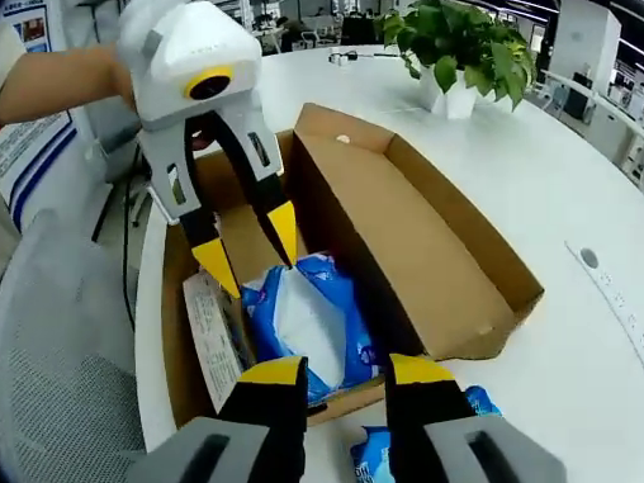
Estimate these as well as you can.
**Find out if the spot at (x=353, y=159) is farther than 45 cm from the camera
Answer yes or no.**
No.

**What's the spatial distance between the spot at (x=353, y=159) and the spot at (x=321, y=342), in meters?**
0.221 m.

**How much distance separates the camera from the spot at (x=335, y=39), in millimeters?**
4202 mm.

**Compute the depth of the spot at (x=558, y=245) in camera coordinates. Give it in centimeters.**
26.6 cm.

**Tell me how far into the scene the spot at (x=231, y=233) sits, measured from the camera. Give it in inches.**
12.7 in.

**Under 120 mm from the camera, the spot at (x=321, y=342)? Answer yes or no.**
No.

